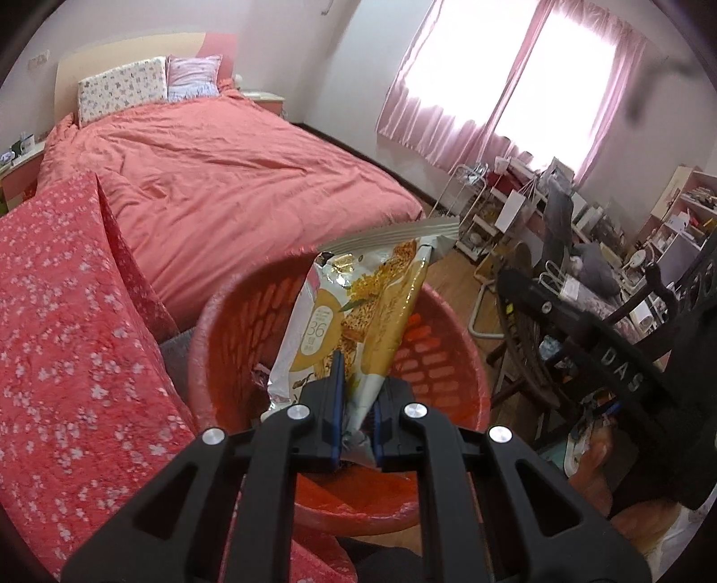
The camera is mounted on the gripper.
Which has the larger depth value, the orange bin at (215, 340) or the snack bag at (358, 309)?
the orange bin

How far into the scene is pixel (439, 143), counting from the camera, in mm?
1804 mm

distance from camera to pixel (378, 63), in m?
1.779 m

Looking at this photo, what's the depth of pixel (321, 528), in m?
0.118 m

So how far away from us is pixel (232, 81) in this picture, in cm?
146.4 cm

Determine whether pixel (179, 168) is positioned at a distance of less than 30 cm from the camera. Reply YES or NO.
NO

